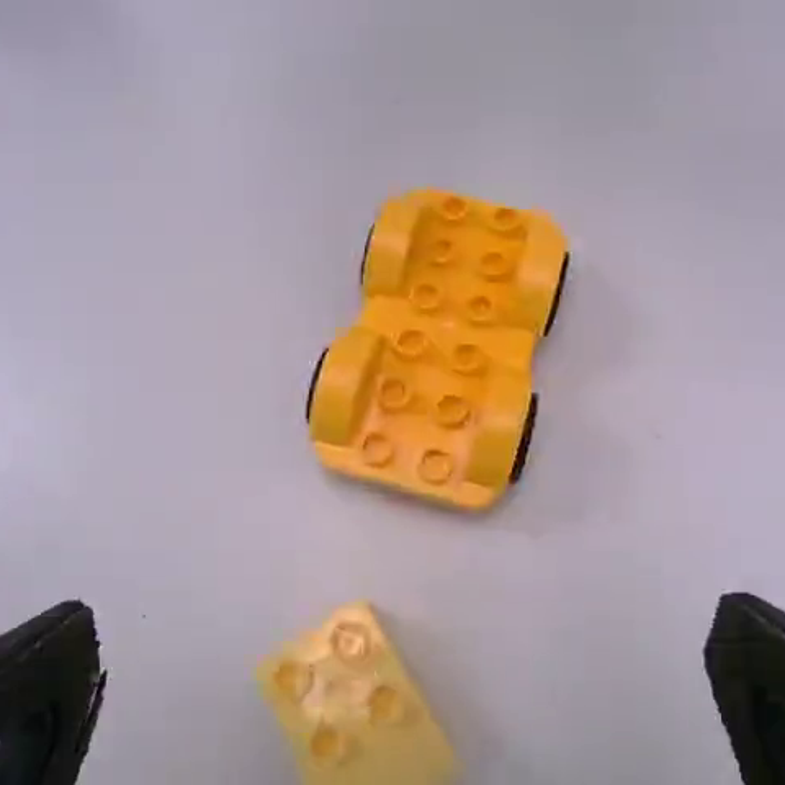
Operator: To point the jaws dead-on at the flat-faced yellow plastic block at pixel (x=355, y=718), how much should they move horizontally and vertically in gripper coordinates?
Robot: Move the gripper 1.2 cm left and 6.5 cm down.
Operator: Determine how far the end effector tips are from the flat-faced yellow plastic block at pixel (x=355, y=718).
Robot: It's 7.6 cm.
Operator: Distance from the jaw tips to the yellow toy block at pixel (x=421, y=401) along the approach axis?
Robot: Roughly 8.9 cm ahead of the tips.
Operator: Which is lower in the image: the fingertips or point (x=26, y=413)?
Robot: The fingertips are lower in the image.
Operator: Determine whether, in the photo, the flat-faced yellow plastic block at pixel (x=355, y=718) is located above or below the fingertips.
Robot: The flat-faced yellow plastic block at pixel (x=355, y=718) appears below the fingertips in the photo.
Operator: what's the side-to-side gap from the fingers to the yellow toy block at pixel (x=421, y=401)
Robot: About 0.4 cm right, I think.
